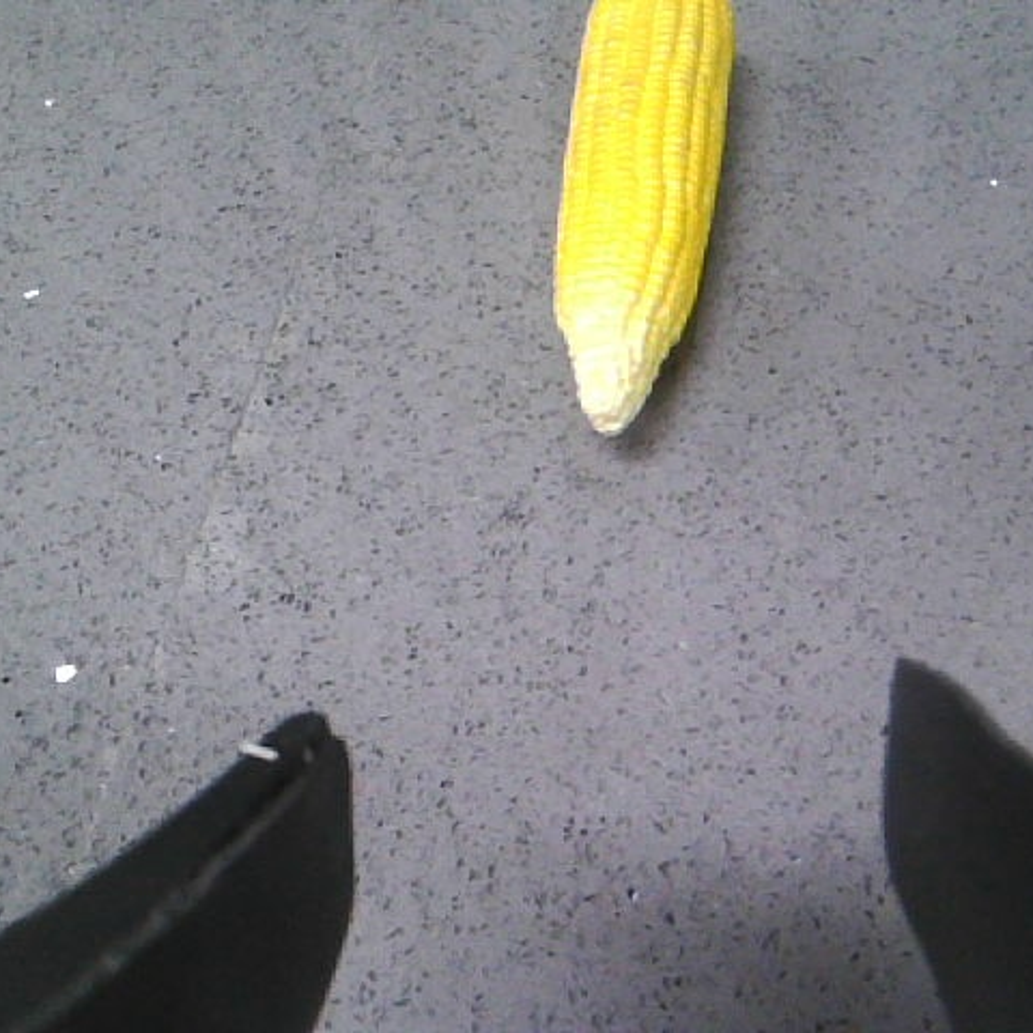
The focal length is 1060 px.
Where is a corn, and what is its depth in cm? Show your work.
Position in the image: (646, 130)
Edges: (562, 201), (709, 223)
Size in the image = √((709 − 562)² + (223 − 201)²) = 149 px
Real size ≈ 4.4 cm
Distance = focal length × real size ÷ size in the image = 1060 × 4.4 ÷ 149 = 31.3 cm
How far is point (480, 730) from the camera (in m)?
0.264
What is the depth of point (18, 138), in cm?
37.1
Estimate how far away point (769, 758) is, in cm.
26.2
